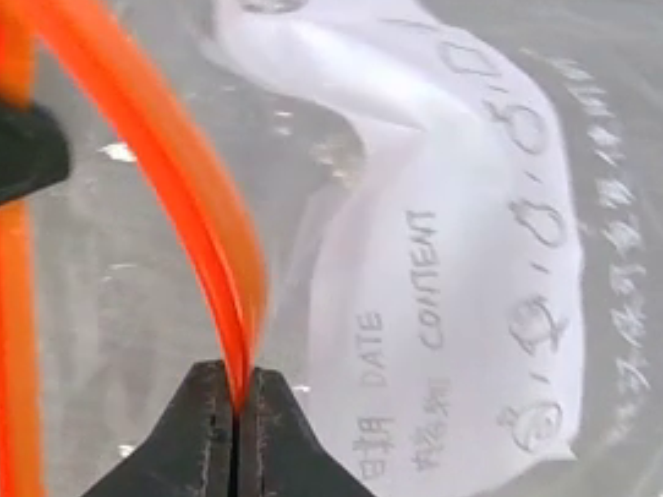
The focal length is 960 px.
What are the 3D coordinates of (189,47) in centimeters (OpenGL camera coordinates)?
(-6.2, 8.7, -41.4)

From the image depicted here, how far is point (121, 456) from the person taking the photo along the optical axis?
1.361 ft

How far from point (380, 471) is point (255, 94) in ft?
0.532

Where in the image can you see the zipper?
[121,108]

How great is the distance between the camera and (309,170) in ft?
1.293

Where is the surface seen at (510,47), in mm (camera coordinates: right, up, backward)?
(68, 77, -376)

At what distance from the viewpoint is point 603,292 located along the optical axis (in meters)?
0.363

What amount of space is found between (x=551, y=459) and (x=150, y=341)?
0.173 meters

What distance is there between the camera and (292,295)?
391mm

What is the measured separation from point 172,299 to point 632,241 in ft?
0.616

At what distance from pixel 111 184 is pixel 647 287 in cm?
22.6

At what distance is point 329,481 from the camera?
0.097 metres

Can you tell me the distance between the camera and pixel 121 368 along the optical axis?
417mm

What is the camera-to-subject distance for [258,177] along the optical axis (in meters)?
0.403

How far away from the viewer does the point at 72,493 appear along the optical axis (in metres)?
0.420
